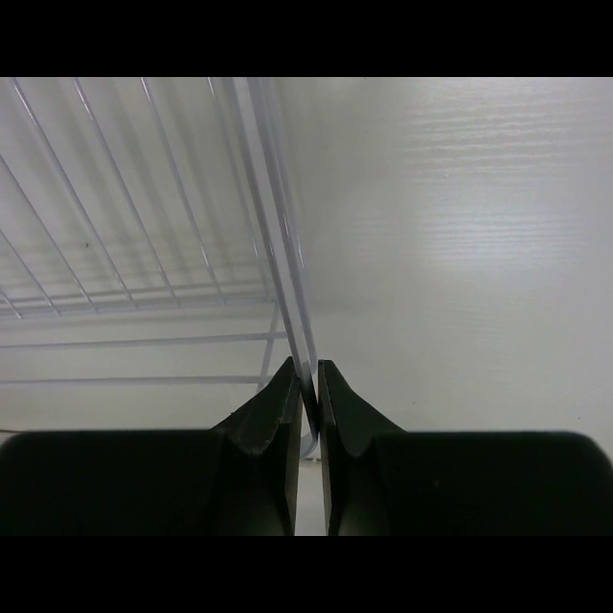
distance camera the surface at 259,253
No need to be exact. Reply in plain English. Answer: Depth: 23 centimetres.
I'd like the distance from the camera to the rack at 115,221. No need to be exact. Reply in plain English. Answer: That's 23 centimetres.
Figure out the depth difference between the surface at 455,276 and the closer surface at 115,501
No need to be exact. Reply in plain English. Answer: Around 19 centimetres deeper.
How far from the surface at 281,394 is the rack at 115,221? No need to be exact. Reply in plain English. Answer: Around 18 centimetres.
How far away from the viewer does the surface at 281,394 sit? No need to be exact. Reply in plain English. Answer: It's about 10 centimetres away.
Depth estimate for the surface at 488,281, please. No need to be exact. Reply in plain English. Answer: Looks like 22 centimetres.
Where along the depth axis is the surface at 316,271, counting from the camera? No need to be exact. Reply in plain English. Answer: It's 23 centimetres away.
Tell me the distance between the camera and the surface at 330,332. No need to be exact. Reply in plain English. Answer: The camera is 25 centimetres from the surface at 330,332.
